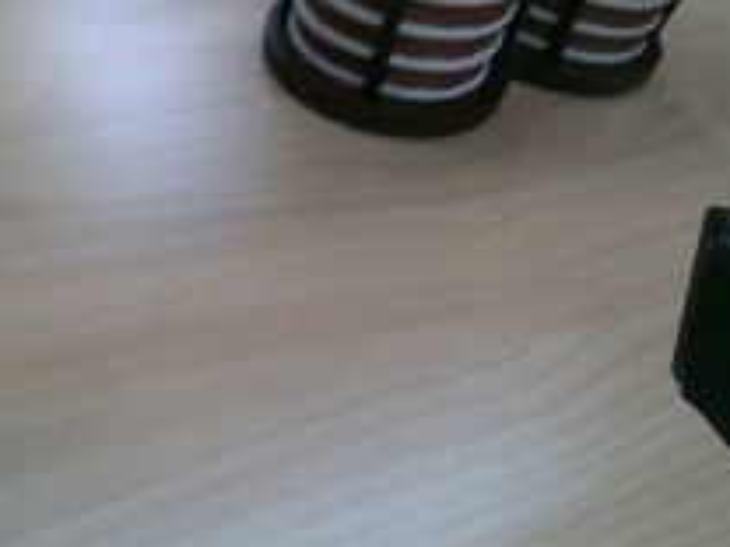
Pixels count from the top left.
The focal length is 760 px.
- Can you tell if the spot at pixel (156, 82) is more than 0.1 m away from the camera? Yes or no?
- yes
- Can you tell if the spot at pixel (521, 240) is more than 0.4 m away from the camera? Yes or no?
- no
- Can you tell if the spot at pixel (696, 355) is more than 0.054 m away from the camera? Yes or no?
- yes
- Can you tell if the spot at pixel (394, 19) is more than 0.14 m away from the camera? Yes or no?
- yes
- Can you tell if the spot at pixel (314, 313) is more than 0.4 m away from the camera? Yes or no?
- no
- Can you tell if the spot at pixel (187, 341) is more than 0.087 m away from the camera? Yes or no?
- yes
